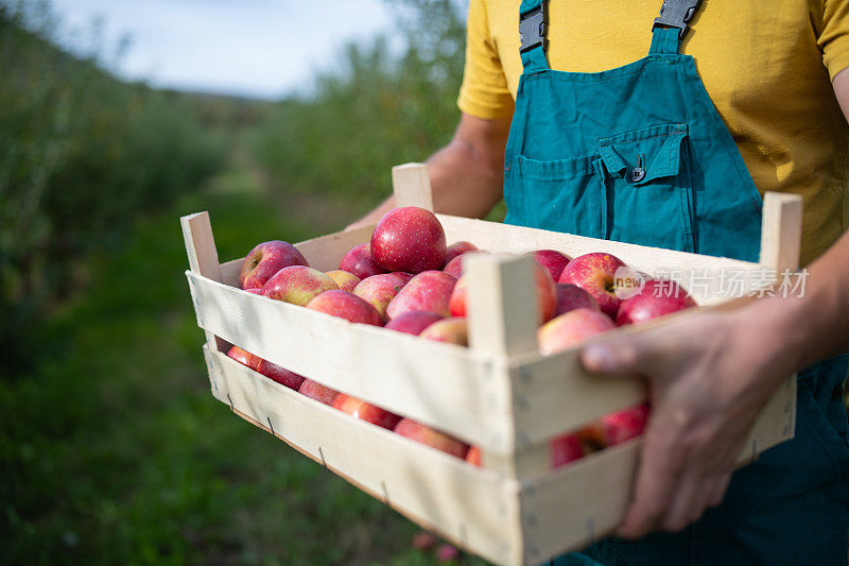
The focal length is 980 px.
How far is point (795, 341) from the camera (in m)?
0.82
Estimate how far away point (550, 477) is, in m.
0.75
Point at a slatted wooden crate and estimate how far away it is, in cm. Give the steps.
Pixel: (457, 386)
Opposite edges: (207, 360), (793, 415)
Span in the image = sqrt((793 - 207)**2 + (415 - 360)**2) = 589 px
True span ~ 48.0 cm
Depth = focal length * true span / span in the image = 980 * 48.0 / 589 = 79.9 cm
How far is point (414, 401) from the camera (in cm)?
79.8
